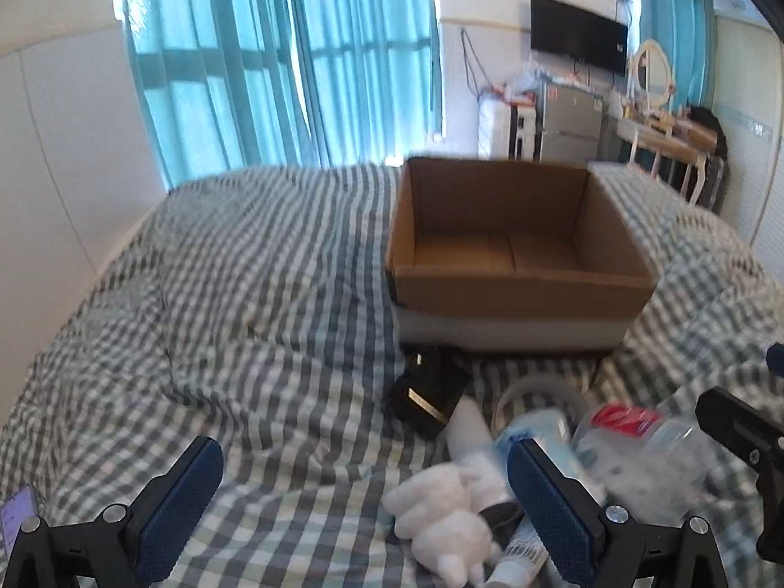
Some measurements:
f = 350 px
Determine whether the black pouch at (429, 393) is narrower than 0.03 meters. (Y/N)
N
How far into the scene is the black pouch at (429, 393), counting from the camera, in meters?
0.245 meters, roughly.
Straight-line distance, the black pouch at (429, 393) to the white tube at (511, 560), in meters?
My estimate is 0.137 meters.
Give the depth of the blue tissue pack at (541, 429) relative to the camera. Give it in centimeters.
22.7 centimeters from the camera.
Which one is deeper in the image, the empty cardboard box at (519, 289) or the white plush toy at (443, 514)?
The empty cardboard box, by depth.
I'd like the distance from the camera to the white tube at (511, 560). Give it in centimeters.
The depth is 12.5 centimeters.
